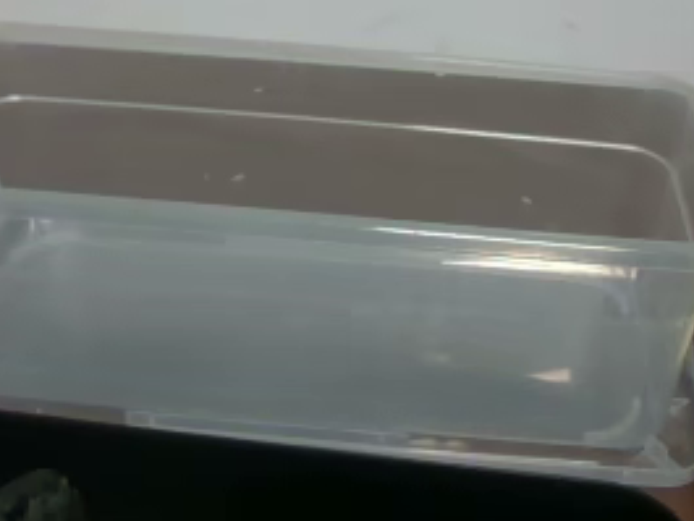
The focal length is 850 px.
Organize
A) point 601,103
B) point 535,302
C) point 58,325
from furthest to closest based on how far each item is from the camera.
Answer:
point 601,103 > point 58,325 > point 535,302

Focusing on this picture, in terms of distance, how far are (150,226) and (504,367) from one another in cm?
12.8

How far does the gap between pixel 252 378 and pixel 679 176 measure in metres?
0.182

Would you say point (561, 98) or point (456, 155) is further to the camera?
point (456, 155)

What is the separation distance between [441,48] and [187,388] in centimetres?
34.8

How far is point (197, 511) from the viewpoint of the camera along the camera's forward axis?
0.285 meters

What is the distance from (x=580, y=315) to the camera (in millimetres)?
272

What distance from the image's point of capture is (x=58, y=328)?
324 millimetres

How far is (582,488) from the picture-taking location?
0.821ft

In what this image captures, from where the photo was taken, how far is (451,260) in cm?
26.4

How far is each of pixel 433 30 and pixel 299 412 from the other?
13.58 inches

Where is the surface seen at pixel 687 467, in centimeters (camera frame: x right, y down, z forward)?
(12.2, 7.5, 29.5)

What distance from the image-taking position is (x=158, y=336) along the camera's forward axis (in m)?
0.315

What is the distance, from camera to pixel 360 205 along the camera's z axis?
0.415 metres

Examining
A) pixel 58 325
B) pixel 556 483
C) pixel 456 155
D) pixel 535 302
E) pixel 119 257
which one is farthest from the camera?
pixel 456 155

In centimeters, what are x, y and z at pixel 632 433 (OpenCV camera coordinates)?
(10.6, 6.4, 30.8)

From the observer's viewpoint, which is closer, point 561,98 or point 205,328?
point 205,328

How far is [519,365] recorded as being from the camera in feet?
0.976

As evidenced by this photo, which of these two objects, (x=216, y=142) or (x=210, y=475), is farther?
(x=216, y=142)

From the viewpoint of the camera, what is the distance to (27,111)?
41.0 centimetres

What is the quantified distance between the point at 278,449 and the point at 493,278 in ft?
0.274

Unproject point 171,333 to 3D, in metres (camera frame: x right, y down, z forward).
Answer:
(-0.060, 0.025, 0.313)

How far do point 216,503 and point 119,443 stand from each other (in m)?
0.035
